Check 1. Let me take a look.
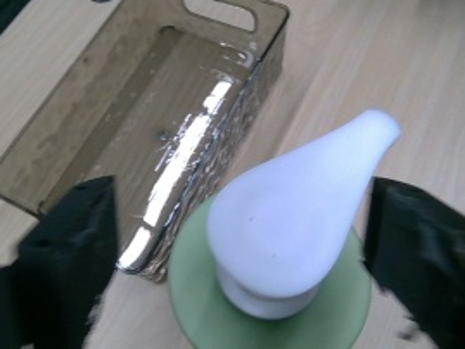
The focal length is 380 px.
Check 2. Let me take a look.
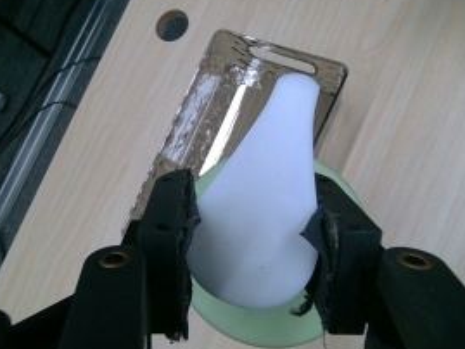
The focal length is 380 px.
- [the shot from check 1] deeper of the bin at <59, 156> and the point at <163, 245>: the bin at <59, 156>
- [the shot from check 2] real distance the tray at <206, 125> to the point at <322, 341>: 11.2 inches
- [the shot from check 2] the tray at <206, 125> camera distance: 18.4 inches
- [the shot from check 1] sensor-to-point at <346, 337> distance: 5.8 inches
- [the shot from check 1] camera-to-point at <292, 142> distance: 14.5 inches
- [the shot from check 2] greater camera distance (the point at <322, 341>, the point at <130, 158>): the point at <130, 158>
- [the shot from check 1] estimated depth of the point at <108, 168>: 14.6 inches
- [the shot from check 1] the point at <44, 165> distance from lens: 13.6 inches
